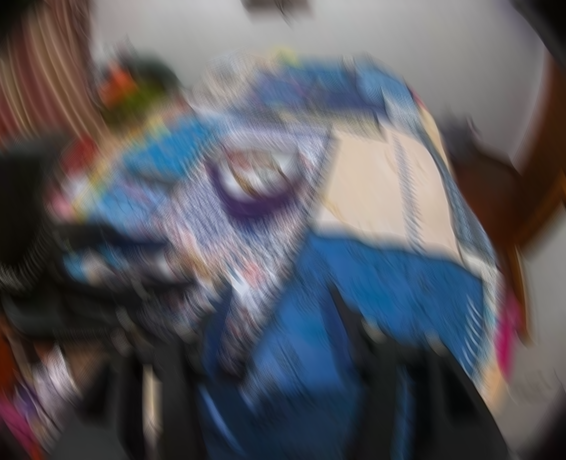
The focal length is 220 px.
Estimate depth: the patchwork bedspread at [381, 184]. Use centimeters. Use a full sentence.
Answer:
Seen from the camera, the patchwork bedspread at [381, 184] lies at a depth of 23 cm.
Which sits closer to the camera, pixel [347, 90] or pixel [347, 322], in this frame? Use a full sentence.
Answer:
Measured from the camera, the closer of pixel [347, 90] and pixel [347, 322] is pixel [347, 322].
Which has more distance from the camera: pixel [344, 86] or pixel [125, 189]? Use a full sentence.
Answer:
Of pixel [125, 189] and pixel [344, 86], the more distant from the viewpoint is pixel [344, 86].
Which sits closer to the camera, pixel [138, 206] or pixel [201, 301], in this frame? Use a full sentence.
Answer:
In the depth comparison of pixel [138, 206] and pixel [201, 301], the closer one is pixel [201, 301].
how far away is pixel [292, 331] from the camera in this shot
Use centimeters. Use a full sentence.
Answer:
The estimated depth of pixel [292, 331] from the camera is 12 cm.
